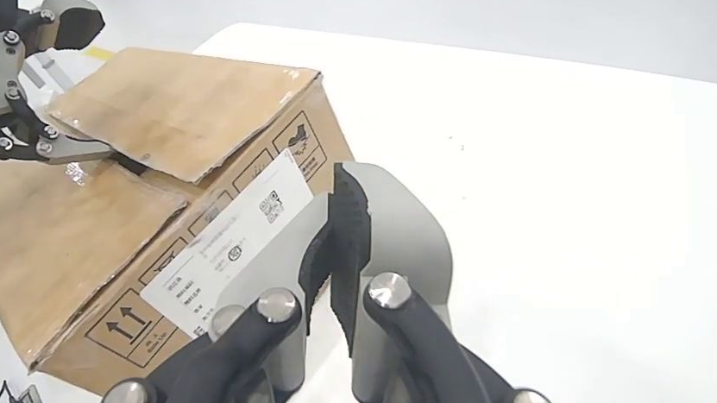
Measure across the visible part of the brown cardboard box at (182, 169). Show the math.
Physical span ≈ 24.2 cm
Opposite edges: (1, 321), (302, 69)
Span in the image = √((302 - 1)² + (321 - 69)²) = 393 px
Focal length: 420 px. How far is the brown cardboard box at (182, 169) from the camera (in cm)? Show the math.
Distance = focal length × physical span / span in the image = 420 × 24.2 / 393 = 25.9 cm
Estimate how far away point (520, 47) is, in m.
1.475
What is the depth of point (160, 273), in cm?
24.3
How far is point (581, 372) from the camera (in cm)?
25.8
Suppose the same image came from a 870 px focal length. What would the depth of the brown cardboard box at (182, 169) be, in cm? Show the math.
Distance = focal length × physical span / span in the image = 870 × 24.2 / 393 = 53.6 cm
